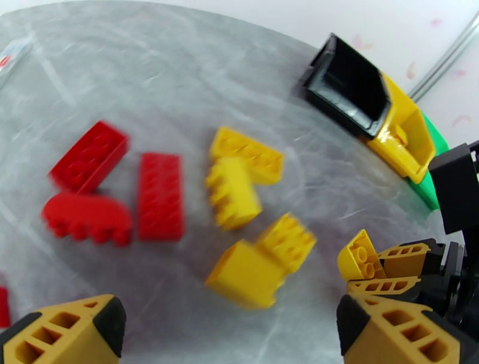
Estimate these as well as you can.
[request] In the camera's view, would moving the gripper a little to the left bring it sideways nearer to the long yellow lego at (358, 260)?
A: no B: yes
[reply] A: no
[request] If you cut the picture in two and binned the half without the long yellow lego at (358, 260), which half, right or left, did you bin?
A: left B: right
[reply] A: left
